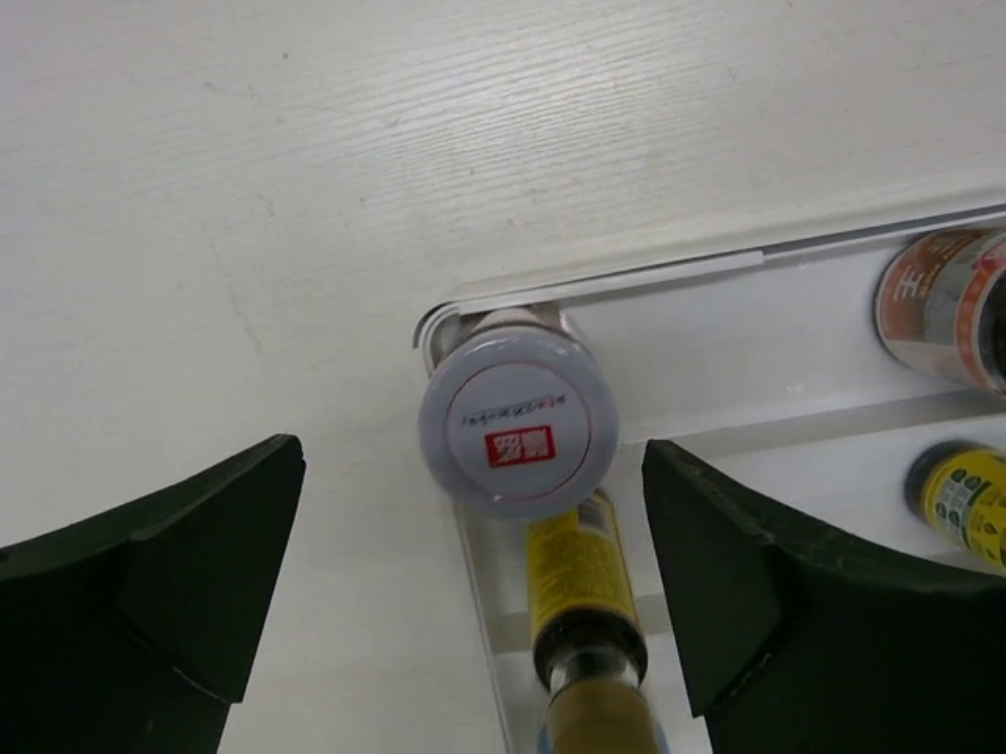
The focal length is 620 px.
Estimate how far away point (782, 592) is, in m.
0.078
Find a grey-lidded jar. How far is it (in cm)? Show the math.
Location: (519, 417)
Opposite edges: (450, 350), (587, 495)
Apparent span = √((587 − 450)² + (495 − 350)²) = 199 px
Real span ≈ 6.2 cm
Depth = focal length × real span / apparent span = 620 × 6.2 / 199 = 19.3 cm
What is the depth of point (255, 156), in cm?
27.5
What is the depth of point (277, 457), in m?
0.136
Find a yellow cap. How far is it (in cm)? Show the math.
Location: (599, 715)
Opposite edges: (547, 716), (649, 716)
Apparent span = 649 − 547 = 102 px
Real span ≈ 2.7 cm
Depth = focal length × real span / apparent span = 620 × 2.7 / 102 = 16.4 cm
